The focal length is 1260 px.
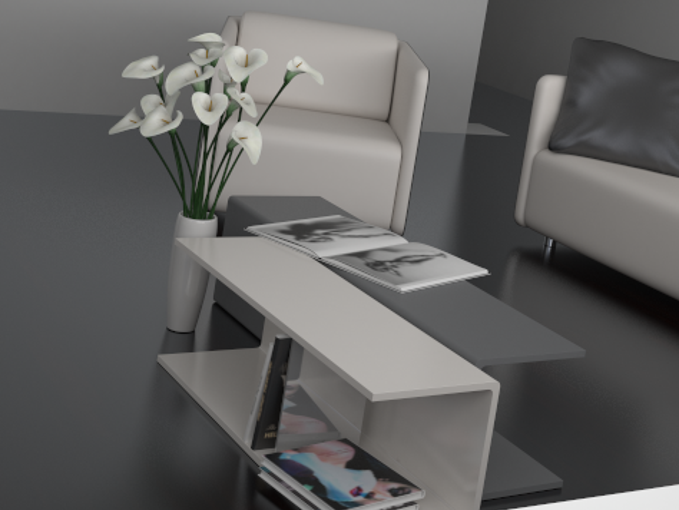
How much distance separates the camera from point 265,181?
14.7 ft

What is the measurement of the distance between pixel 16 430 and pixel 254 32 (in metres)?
2.48

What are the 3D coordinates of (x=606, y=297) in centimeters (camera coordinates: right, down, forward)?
(92, 15, 440)

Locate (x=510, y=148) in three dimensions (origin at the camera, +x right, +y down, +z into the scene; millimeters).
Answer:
(940, -576, 6948)

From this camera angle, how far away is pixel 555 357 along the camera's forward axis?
279 centimetres

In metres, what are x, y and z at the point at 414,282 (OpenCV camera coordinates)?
(0.18, 0.07, 3.10)

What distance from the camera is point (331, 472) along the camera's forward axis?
8.94 feet

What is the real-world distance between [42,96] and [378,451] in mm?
3642

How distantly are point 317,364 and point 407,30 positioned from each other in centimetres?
426

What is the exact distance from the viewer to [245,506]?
2.65 metres

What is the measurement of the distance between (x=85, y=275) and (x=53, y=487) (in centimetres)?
131

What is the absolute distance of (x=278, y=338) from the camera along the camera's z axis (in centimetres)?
276

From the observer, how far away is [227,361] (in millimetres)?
3323

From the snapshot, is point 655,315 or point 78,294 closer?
point 78,294

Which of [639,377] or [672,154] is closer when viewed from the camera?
[639,377]

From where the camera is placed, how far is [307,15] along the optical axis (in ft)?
21.4

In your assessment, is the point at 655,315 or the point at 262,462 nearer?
the point at 262,462

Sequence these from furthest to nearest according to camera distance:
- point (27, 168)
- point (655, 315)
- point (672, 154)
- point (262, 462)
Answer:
point (27, 168), point (672, 154), point (655, 315), point (262, 462)

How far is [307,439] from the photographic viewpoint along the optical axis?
2.86 meters

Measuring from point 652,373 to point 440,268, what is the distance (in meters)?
0.86

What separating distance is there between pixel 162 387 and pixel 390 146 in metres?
1.61

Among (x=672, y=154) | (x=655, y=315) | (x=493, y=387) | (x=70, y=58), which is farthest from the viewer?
(x=70, y=58)

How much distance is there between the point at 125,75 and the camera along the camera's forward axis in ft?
10.7
